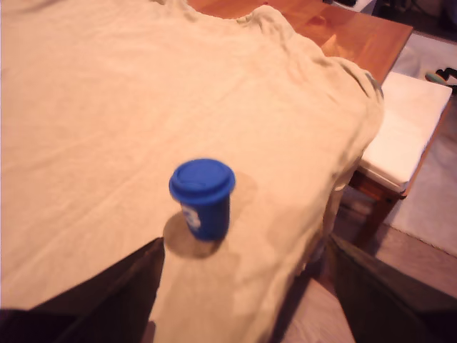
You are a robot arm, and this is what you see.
depth order the cushioned seat at pixel [403, 128] vs the capsule at pixel [202, 197] - farther: the cushioned seat
width across the capsule at pixel [202, 197]: 3.1 cm
approx. length of the capsule at pixel [202, 197]: 4.5 cm
